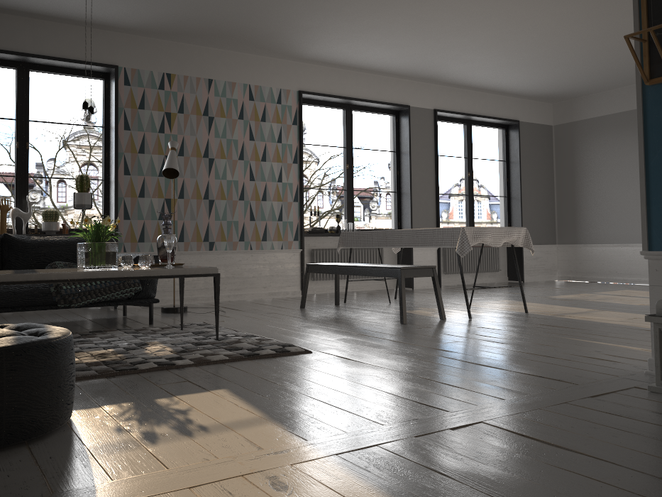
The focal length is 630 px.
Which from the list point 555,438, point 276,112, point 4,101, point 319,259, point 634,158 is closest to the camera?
point 555,438

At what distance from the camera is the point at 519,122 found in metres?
10.2

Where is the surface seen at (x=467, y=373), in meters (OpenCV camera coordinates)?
(0.68, 0.62, 3.16)

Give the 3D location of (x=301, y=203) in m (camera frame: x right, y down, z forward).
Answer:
(-0.38, -0.57, 7.95)

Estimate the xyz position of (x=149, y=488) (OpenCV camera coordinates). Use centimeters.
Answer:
(-49, 64, 172)

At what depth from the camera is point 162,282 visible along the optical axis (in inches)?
276

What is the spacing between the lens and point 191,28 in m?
6.65

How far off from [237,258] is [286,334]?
305 centimetres

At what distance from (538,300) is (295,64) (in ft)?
13.5

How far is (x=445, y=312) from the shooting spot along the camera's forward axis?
5901 millimetres

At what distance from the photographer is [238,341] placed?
13.5ft

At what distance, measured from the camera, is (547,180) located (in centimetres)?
1056

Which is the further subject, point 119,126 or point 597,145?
point 597,145

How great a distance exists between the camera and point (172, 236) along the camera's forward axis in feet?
14.3

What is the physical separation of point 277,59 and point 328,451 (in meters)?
6.55

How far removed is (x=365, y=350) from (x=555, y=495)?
7.43ft

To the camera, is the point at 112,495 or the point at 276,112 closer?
the point at 112,495

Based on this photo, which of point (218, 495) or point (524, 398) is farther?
point (524, 398)

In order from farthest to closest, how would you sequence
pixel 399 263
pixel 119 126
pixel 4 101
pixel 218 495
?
1. pixel 4 101
2. pixel 399 263
3. pixel 119 126
4. pixel 218 495

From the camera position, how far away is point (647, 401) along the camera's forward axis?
2585 millimetres

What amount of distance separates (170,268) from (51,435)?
2.03 m

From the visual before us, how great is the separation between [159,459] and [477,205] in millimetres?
52717

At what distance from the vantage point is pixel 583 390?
2.76 m
